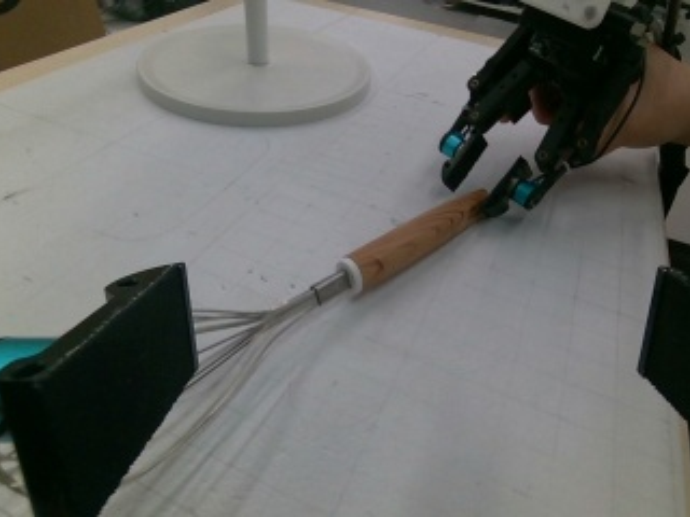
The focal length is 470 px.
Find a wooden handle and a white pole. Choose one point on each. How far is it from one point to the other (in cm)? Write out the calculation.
Wooden handle: pixel (384, 257), depth ≈ 24.7 cm
White pole: pixel (257, 50), depth ≈ 42.2 cm
Difference in the image plane ≈ 21.8 cm
Depth difference = 42.2 - 24.7 = 17.5 cm
Total distance = √(difference in the image plane² + depth difference²) = √(21.8² + 17.5²) = 28.0 cm
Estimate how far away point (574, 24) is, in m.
0.260
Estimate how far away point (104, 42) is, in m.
0.468
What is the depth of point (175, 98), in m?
0.368
